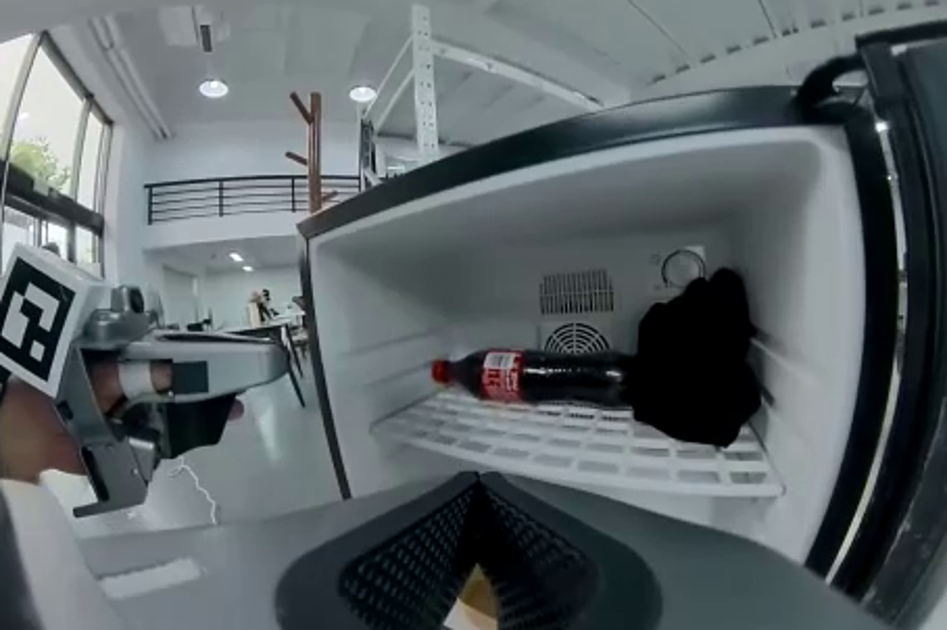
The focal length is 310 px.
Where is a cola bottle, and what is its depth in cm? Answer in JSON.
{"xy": [512, 376], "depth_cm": 32.9}
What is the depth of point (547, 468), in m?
0.221
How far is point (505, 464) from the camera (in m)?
0.235
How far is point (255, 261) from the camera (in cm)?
536.1
